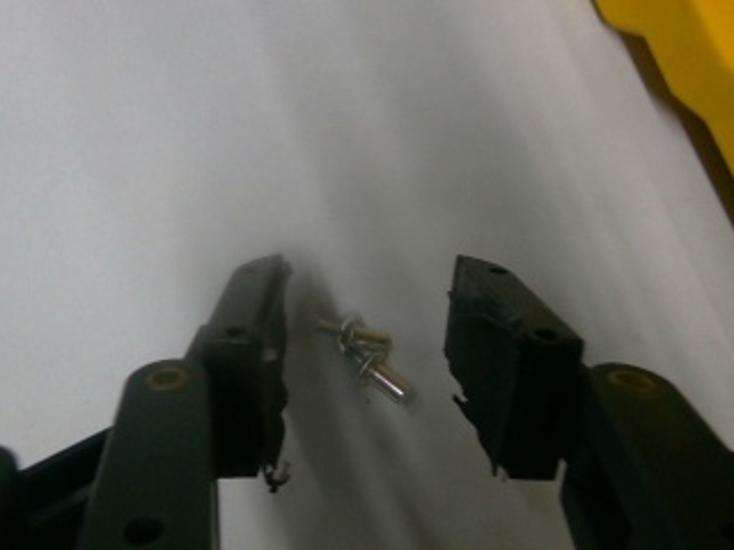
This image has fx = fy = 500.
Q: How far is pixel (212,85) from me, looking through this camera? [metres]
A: 0.117m
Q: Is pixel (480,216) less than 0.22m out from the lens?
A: yes
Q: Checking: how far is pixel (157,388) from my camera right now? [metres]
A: 0.064m
